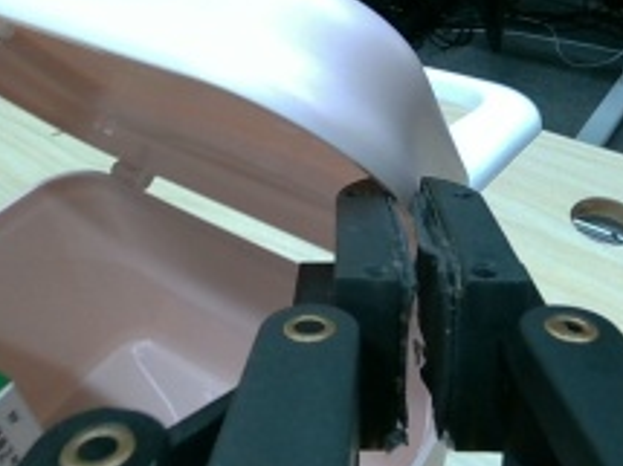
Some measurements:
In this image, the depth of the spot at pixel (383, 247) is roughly 3.3 inches.
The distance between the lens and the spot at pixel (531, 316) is 2.8 inches.
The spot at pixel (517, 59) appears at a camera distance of 71.4 inches.
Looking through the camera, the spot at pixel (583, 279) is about 15.7 inches away.
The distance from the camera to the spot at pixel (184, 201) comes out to 18.9 inches.
